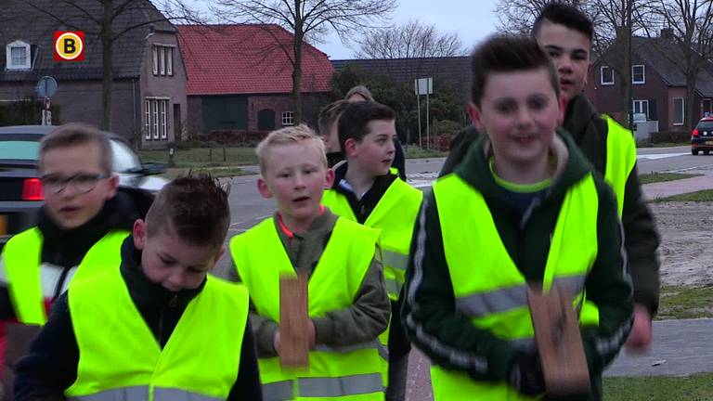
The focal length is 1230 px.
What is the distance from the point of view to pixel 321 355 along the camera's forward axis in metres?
4.65

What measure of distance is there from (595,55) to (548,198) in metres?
68.9

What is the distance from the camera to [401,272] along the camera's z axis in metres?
5.80

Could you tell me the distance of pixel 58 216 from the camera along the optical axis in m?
4.23

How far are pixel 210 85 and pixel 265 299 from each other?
246 ft

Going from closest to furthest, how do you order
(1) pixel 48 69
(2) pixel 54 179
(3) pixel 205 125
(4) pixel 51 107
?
(2) pixel 54 179, (4) pixel 51 107, (1) pixel 48 69, (3) pixel 205 125

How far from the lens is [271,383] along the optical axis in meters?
4.64

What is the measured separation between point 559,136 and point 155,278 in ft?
4.03

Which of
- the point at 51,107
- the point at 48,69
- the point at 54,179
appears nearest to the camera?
the point at 54,179

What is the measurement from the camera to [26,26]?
6206cm

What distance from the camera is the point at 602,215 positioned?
3449 millimetres

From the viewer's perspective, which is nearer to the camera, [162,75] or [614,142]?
[614,142]

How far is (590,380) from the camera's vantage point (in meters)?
3.36

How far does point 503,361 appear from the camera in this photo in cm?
327

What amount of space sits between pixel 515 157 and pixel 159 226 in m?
1.00

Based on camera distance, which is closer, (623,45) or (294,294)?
(294,294)

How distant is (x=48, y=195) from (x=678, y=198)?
22.7 metres

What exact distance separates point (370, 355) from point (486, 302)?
153 cm

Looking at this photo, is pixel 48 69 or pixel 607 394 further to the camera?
pixel 48 69

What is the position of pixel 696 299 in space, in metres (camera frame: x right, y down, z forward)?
(3.25, 0.94, 11.70)

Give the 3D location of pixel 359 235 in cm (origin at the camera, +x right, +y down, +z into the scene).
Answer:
(1, 13, 470)

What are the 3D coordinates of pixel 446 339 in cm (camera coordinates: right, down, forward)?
(25, 38, 336)

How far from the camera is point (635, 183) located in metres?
4.39
